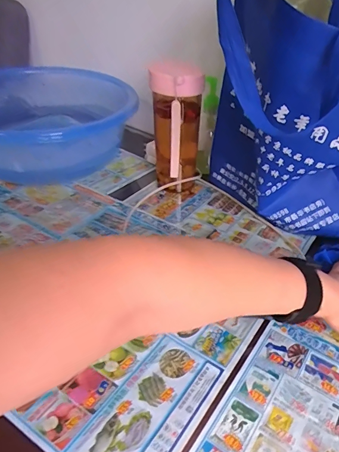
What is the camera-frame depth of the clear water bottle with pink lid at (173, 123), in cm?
57.4
